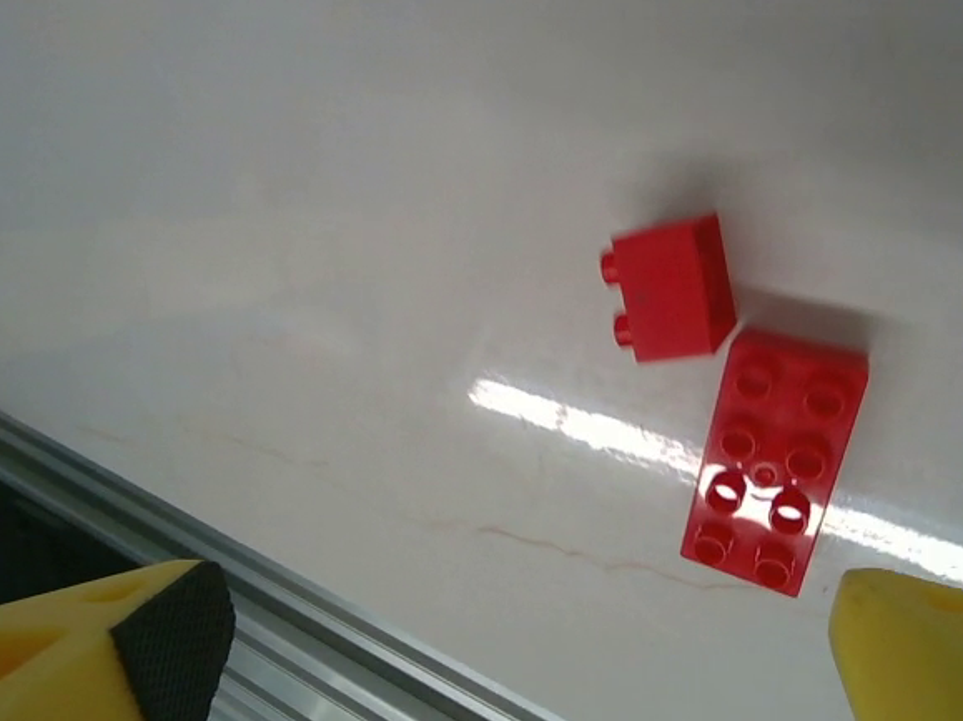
**Question:** To grab the long brick at [775, 459], should the gripper head left or right in the camera's view?
**Answer:** right

**Question:** After applying np.flipud to the image, which would appear higher, the small brick at [672, 284] or the long brick at [775, 459]?
**Answer:** the long brick

